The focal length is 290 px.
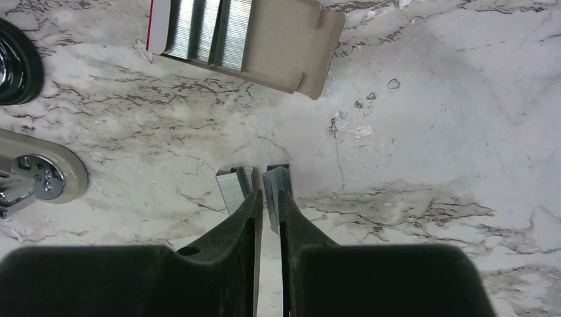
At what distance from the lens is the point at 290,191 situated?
0.162m

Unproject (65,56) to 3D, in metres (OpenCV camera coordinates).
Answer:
(-0.107, -0.051, 0.140)

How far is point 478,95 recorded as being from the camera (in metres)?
0.140

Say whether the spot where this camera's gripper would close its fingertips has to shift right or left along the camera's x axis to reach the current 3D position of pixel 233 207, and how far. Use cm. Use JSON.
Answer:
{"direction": "left", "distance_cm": 2.3}

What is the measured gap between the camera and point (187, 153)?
0.159 meters

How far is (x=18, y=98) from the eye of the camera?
142mm

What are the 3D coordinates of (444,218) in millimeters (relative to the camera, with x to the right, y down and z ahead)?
(97, 35, 170)

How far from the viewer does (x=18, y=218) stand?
0.182 metres

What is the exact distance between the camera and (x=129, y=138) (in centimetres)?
15.6

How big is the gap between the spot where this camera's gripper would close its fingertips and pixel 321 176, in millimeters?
31

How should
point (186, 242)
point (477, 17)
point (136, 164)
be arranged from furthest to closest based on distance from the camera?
1. point (186, 242)
2. point (136, 164)
3. point (477, 17)

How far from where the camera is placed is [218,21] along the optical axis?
0.127 meters

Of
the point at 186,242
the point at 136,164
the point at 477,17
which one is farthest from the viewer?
the point at 186,242

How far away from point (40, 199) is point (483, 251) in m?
0.269

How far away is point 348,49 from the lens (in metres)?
0.134

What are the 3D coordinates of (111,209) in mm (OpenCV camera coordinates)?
(-106, 30, 176)

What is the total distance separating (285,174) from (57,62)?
0.420 feet

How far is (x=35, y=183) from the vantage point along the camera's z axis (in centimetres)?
15.7

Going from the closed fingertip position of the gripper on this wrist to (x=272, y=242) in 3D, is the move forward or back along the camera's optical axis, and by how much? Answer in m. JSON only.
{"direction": "forward", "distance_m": 0.033}

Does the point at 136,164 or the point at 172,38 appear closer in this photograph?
the point at 172,38

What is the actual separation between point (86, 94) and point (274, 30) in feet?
0.335

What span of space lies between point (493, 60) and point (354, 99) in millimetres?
66

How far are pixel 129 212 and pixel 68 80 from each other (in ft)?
0.267

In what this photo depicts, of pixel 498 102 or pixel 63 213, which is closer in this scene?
pixel 498 102

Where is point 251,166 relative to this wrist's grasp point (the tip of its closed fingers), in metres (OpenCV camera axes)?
(-0.012, -0.016, 0.011)

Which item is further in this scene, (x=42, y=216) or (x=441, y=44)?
(x=42, y=216)

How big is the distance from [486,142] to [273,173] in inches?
4.48
